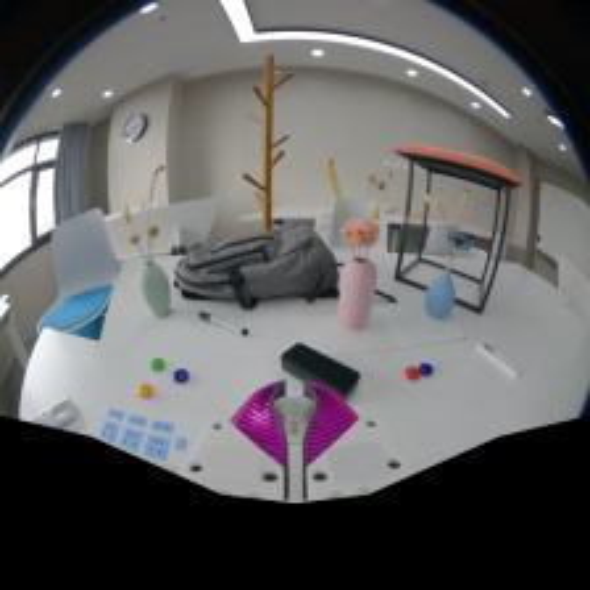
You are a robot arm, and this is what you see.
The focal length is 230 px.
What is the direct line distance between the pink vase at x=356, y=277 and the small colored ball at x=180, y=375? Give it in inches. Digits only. 15.1
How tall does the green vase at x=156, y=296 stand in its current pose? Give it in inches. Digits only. 5.4
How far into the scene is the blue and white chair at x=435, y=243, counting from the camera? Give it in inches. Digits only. 82.4
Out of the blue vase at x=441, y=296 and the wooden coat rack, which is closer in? blue vase
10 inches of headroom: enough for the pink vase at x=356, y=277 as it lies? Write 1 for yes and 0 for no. 1
